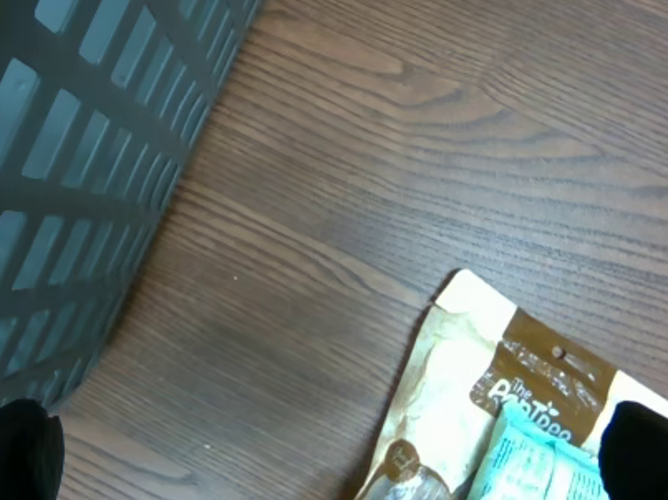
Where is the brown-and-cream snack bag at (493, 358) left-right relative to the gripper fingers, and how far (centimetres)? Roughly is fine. Right 10 cm
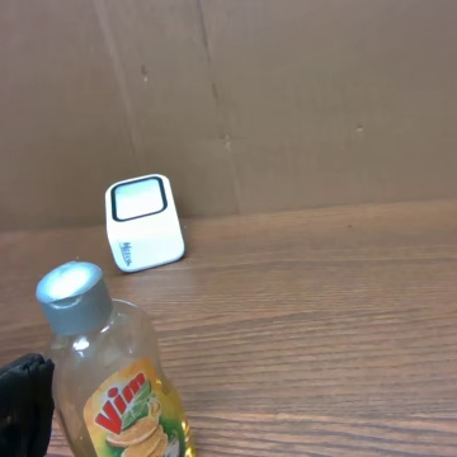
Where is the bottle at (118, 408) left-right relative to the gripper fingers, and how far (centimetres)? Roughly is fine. Left 8 cm
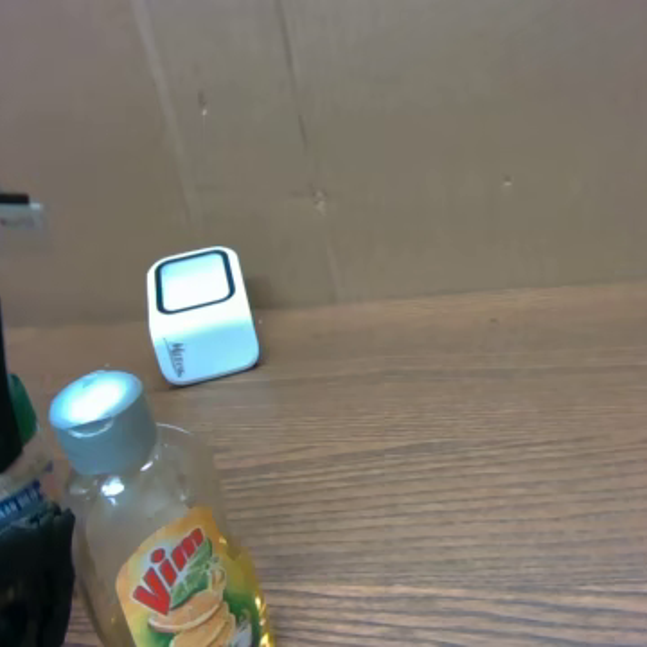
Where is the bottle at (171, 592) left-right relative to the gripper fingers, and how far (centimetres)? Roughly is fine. Left 8 cm
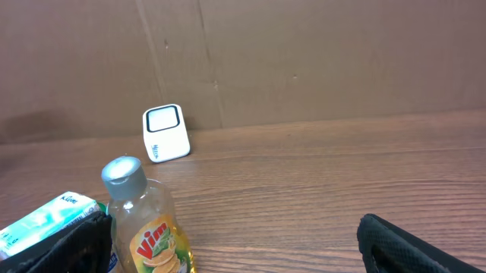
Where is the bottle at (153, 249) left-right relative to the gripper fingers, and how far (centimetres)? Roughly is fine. Left 8 cm
